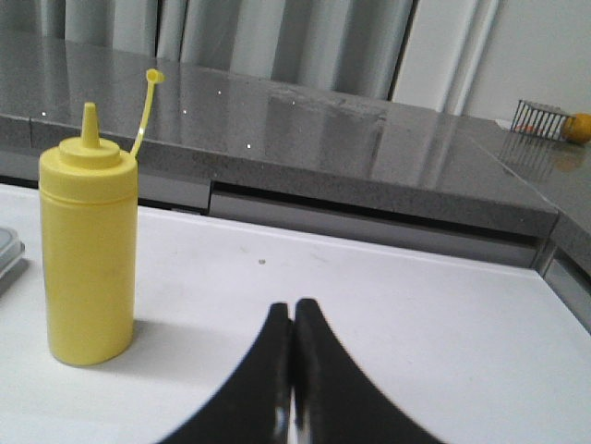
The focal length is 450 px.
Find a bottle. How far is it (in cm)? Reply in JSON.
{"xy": [87, 175], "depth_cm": 29.1}
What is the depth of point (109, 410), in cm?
32.2
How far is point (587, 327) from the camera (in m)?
0.529
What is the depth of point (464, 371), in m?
0.424
